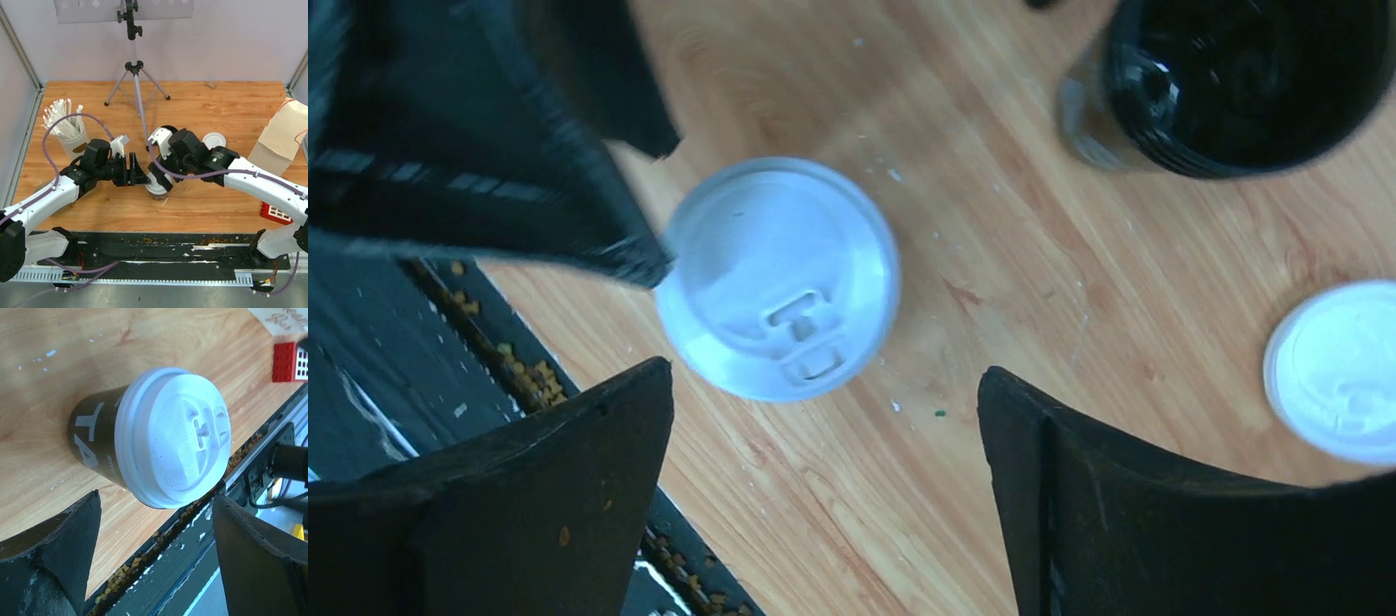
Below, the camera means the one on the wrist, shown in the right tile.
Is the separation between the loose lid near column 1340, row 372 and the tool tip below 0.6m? Yep.
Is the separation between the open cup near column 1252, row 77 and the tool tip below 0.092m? Nope.
